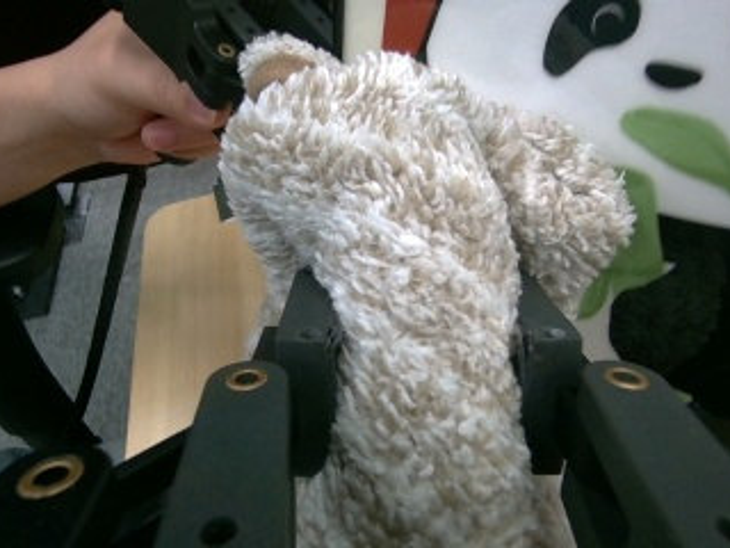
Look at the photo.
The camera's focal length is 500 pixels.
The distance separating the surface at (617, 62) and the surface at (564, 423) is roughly 6.6 centimetres.
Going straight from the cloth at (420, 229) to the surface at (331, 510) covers 4.6 centimetres.
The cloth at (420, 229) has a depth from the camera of 8.1 centimetres.
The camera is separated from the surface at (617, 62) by 9.2 centimetres.
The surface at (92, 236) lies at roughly 135.5 centimetres from the camera.
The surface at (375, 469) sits 7.3 centimetres from the camera.
